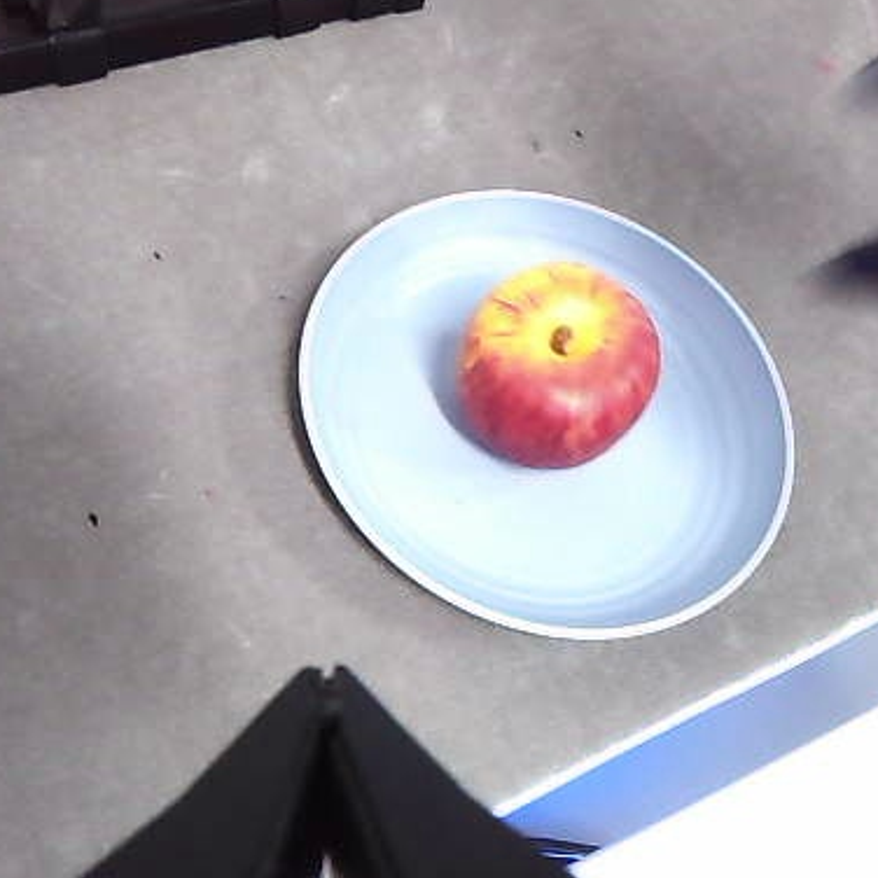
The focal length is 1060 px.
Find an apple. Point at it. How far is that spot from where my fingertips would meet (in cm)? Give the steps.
Where the fingertips would meet: pixel (331, 742), depth ≈ 12.3 cm
Apple: pixel (556, 374), depth ≈ 38.1 cm
Ahead = object depth - fingertip depth = 38.1 - 12.3 = 25.8 cm
Right of the fingertips ≈ 8.3 cm
Down from the fingertips ≈ -7.0 cm
Total distance = sqrt(ahead^2 + right^2 + down^2) = sqrt(25.8^2 + 8.3^2 + (-7.0)^2) = 28.0 cm
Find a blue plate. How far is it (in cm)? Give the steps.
Location: (619, 545)
Edge pixels: (305, 334), (788, 495)
Size in the image = sqrt((788 - 305)^2 + (495 - 334)^2) = 509 px
Physical size ≈ 19.6 cm
Distance from the camera = focal length * physical size / size in the image = 1060 * 19.6 / 509 = 40.8 cm
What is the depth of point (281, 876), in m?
0.091
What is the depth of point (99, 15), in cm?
45.9
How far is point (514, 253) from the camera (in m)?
0.456
